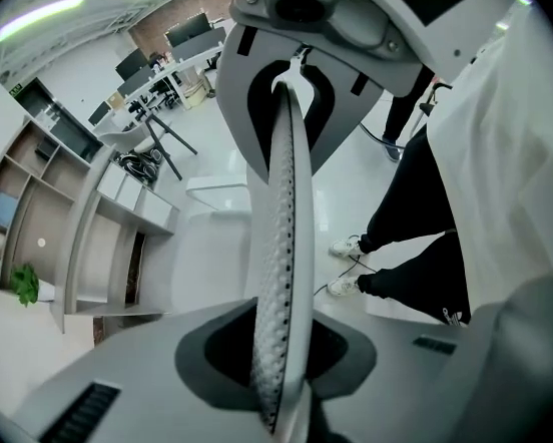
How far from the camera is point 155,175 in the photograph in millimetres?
1343

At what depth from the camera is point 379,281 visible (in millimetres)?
493

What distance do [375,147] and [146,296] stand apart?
2.292 metres

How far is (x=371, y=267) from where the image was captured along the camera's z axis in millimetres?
811

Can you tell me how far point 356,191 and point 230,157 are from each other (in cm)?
107.7

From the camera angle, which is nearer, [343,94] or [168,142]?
[343,94]

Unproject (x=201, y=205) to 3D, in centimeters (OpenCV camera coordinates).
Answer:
(-59.9, -12.7, 112.6)

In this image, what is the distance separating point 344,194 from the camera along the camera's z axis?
39.13 inches

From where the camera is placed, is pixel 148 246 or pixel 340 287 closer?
pixel 340 287

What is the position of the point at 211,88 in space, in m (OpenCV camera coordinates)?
(-1.051, -2.248, 1.920)

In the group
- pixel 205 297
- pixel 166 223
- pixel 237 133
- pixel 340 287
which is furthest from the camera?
pixel 166 223

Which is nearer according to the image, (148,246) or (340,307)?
(340,307)

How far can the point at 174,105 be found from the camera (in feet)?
7.014

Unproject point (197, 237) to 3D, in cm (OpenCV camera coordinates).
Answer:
(-58.4, 11.6, 103.2)

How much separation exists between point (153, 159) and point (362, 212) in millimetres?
2102

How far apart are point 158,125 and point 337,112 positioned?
152.5 centimetres

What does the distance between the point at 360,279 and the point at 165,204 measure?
138.2cm

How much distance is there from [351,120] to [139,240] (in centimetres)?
162.6

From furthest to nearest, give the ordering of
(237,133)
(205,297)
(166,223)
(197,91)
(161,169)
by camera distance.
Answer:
(197,91) > (161,169) > (166,223) > (205,297) > (237,133)

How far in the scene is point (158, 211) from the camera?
0.927m

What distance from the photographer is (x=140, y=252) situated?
3.445ft

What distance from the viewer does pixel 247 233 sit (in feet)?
3.246

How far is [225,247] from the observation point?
0.974 m
